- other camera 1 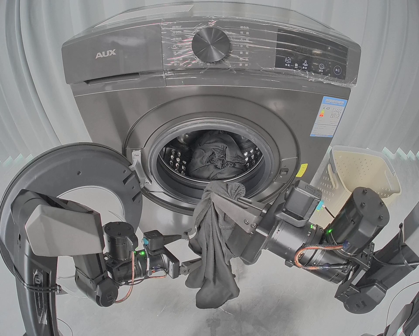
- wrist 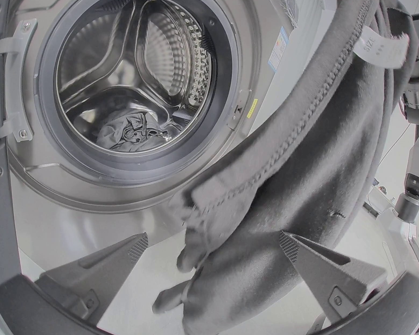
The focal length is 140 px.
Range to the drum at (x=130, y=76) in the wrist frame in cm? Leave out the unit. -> 35.0
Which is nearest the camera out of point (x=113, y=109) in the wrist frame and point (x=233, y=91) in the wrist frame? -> point (x=233, y=91) in the wrist frame
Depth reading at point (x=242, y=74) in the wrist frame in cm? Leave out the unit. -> 27.4
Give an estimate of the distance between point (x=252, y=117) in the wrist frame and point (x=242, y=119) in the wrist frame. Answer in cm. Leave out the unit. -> 4.6
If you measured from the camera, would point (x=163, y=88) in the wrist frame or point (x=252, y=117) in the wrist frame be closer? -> point (x=252, y=117) in the wrist frame
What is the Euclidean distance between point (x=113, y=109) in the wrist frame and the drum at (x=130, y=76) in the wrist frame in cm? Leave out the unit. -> 12.0
